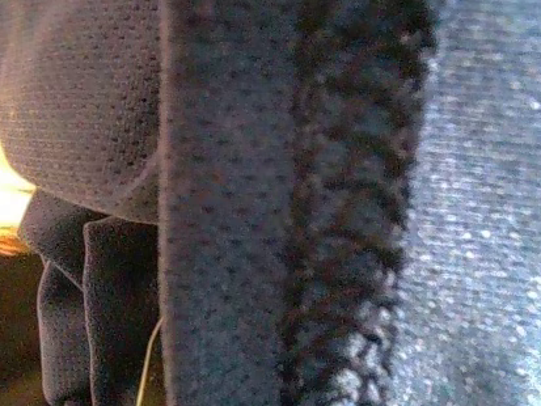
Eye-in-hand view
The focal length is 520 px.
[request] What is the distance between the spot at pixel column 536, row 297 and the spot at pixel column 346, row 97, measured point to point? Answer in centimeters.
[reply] 3.8 cm
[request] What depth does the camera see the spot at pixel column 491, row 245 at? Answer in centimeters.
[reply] 6.9 cm
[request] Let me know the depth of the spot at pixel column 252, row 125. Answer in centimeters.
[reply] 6.1 cm
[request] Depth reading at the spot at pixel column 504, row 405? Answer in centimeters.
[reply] 7.4 cm
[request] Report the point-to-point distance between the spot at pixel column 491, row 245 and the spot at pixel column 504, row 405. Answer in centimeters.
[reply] 2.3 cm
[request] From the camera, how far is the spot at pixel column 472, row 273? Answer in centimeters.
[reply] 7.0 cm
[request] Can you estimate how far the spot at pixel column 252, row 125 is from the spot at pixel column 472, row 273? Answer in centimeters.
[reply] 3.6 cm
